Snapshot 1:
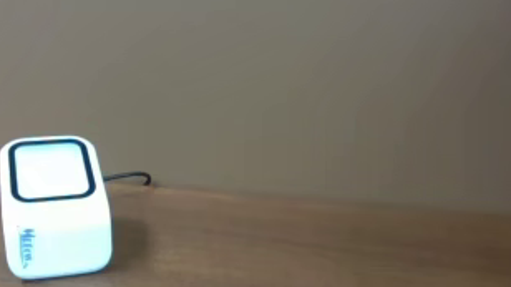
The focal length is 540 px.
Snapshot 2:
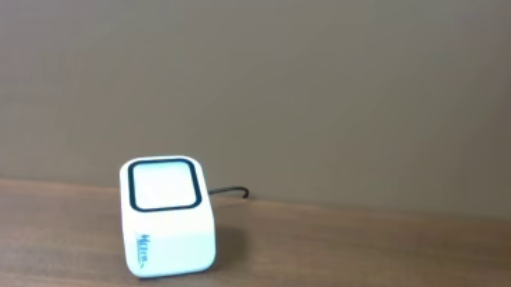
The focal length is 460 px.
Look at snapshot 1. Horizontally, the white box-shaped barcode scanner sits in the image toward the left.
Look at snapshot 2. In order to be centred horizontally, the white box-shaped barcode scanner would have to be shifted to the right.
